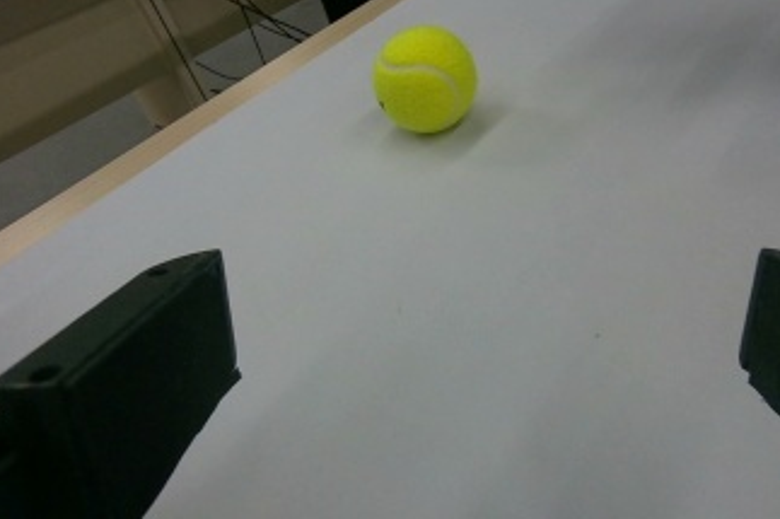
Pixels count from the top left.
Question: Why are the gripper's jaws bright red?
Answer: They aren't red; they're dark, nearly black.

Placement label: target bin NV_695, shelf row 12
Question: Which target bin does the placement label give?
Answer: The label gives the target bin as NV_695.

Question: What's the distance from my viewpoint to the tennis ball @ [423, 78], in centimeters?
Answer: 31.4 cm

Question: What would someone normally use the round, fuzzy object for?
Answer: It is normally hit back and forth with rackets in a game of tennis.

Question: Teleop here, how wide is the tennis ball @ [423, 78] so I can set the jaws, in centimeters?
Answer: 6.5 cm

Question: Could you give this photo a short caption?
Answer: Gripper reaching over a pale tabletop

